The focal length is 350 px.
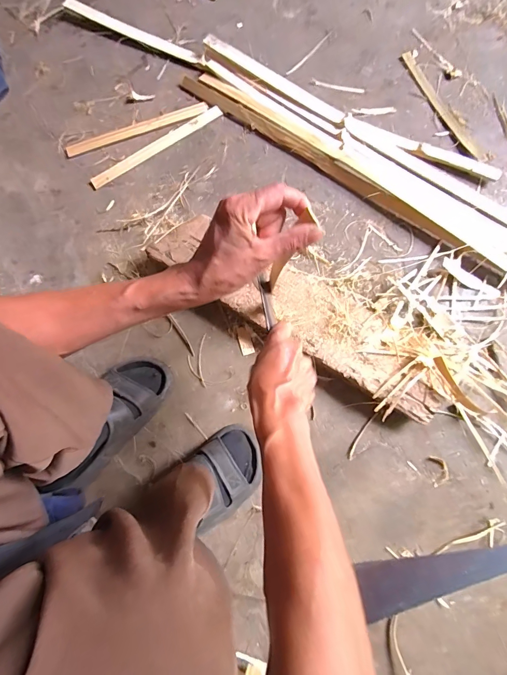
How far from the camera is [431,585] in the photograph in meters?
0.533

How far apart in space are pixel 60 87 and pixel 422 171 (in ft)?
2.584

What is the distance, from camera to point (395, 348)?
580 millimetres

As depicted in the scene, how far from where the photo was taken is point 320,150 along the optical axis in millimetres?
684

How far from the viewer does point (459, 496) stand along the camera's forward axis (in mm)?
566

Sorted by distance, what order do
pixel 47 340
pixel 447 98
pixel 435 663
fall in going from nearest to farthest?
pixel 47 340, pixel 435 663, pixel 447 98

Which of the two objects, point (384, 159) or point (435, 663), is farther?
point (384, 159)

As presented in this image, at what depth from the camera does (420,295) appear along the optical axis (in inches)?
24.72

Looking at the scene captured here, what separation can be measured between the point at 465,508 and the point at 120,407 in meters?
0.574

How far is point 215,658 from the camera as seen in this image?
13.7 cm

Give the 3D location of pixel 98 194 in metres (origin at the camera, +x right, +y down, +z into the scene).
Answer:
(-0.313, -0.288, 0.710)

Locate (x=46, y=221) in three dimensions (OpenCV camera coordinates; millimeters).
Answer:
(-411, -230, 700)

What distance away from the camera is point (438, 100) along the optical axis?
0.733m

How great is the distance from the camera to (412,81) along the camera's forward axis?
0.742m

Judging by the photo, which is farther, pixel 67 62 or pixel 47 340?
pixel 67 62

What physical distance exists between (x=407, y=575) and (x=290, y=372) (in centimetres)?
40.9

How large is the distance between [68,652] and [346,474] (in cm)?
51.9

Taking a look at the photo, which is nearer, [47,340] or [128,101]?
[47,340]

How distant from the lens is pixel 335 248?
0.673 meters

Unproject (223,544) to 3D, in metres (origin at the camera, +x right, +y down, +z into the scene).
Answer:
(-0.048, 0.325, 0.553)

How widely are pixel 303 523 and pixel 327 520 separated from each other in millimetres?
18

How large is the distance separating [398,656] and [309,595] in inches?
18.50

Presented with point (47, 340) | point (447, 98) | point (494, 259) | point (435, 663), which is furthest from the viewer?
point (447, 98)
